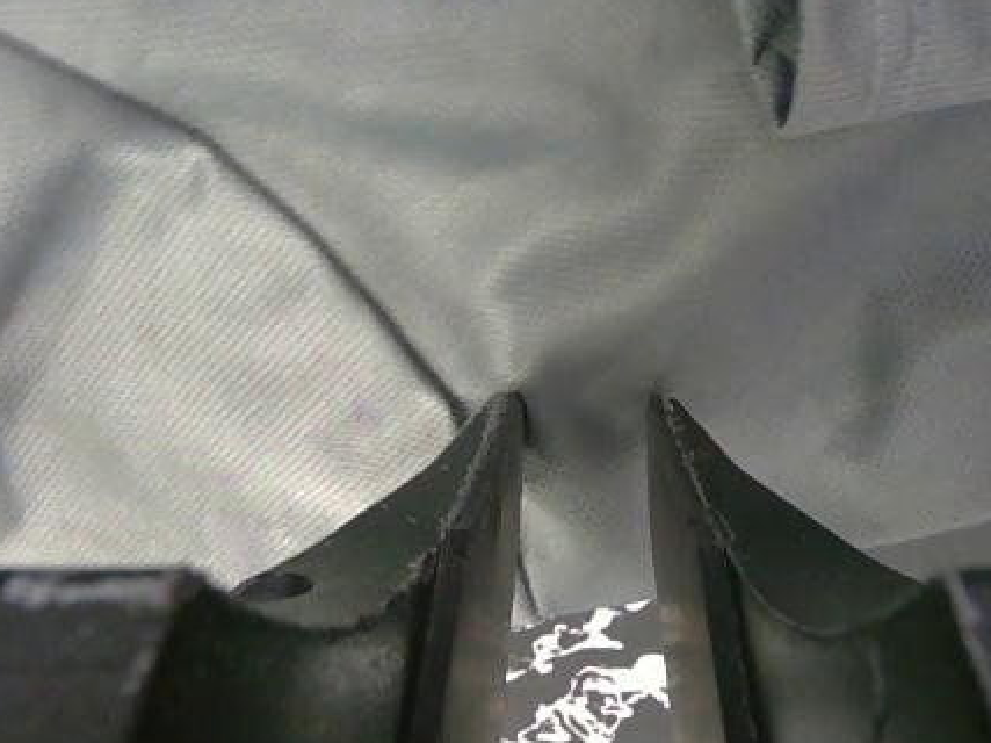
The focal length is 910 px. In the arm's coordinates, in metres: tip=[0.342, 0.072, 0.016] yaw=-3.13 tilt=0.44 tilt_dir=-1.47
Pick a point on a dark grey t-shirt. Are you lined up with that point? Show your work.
Dark grey t-shirt: pixel (307, 80)
Spot straight below the gripper: (583, 388)
Error right in the picture ≈ -0.040 m
Error up in the picture ≈ 0.053 m
Picture right, in the arm's axes = (cos(yaw), sin(yaw)) = (cos(-3.13), sin(-3.13)) = (-1.000, -0.012)
Picture up, in the arm's axes = (-sin(yaw), cos(yaw)) = (0.012, -1.000)
Move = error right × picture right + error up × picture up = -0.040 × (-1.000, -0.012) + 0.053 × (0.012, -1.000) = (0.041, -0.053) m
Goal = tip + move = (0.342, 0.072) + (0.041, -0.053) = (0.383, 0.019) m
Distance to move = √(0.041² + (-0.053)²) = 0.067 m
Lined up (within 0.02 m)? 0.067 ≥ 0.02, so no
